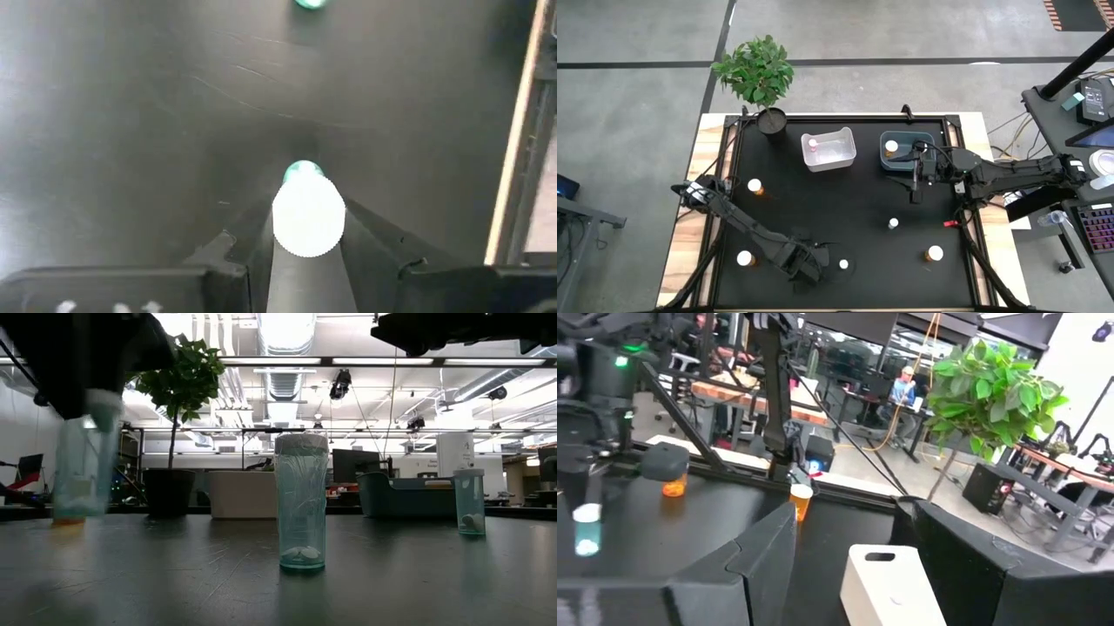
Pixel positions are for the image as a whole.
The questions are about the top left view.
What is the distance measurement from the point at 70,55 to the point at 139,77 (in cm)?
4.2

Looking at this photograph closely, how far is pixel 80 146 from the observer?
0.172 metres

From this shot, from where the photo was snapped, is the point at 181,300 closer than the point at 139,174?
Yes

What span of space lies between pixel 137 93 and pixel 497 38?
21.6 centimetres

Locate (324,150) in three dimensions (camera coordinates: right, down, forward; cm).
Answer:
(2.7, -0.5, 17.4)

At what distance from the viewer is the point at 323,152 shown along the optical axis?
0.174 m

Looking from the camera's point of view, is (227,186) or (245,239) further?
(227,186)

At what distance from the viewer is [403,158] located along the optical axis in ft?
0.574

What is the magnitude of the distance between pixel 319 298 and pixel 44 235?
185 millimetres

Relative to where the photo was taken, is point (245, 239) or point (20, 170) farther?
point (20, 170)

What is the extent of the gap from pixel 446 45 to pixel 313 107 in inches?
3.38

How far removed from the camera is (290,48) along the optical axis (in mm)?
164

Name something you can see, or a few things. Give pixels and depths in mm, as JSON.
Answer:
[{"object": "small white-capped bottle", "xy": [308, 215], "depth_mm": 88}]

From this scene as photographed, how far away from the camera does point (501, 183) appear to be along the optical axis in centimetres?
17.7

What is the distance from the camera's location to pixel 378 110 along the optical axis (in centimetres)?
17.0

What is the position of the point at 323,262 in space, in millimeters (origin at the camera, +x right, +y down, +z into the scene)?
(28, 68, 185)

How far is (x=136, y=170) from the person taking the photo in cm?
17.4

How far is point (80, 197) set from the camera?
0.177m
